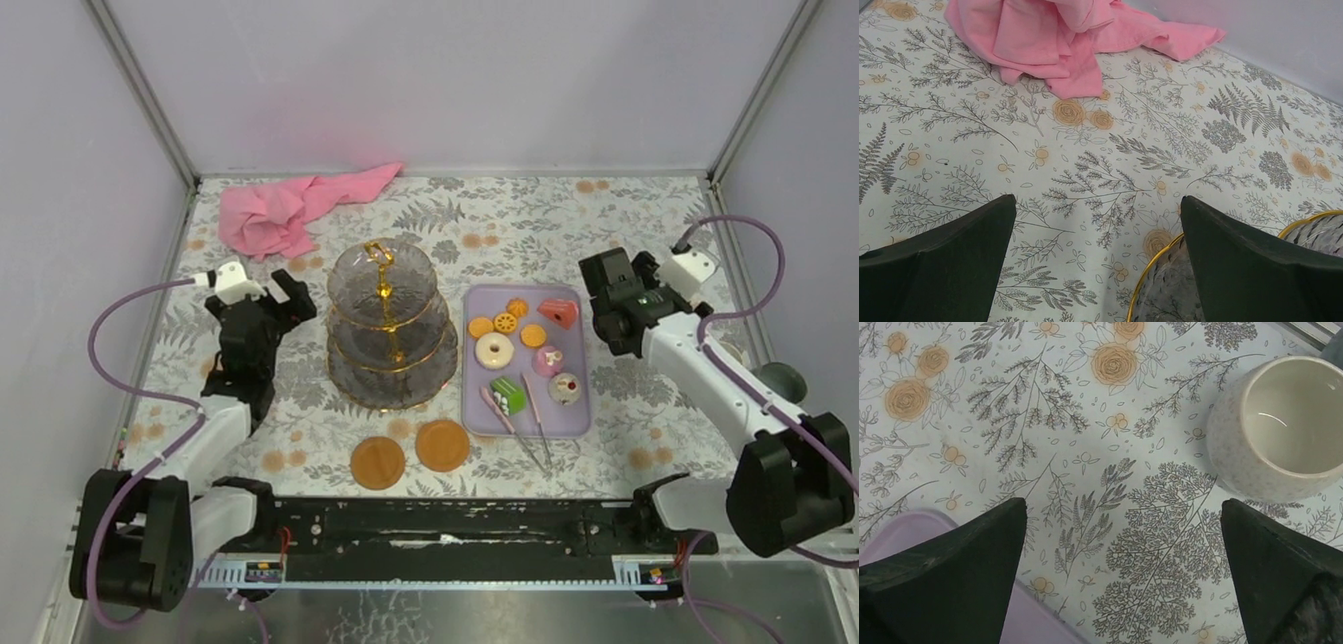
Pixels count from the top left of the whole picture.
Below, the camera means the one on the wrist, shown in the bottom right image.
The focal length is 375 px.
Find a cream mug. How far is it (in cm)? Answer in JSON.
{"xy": [1295, 428], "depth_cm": 28.7}
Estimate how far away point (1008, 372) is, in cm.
32.4
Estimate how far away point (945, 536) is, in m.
0.102
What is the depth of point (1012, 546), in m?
0.134
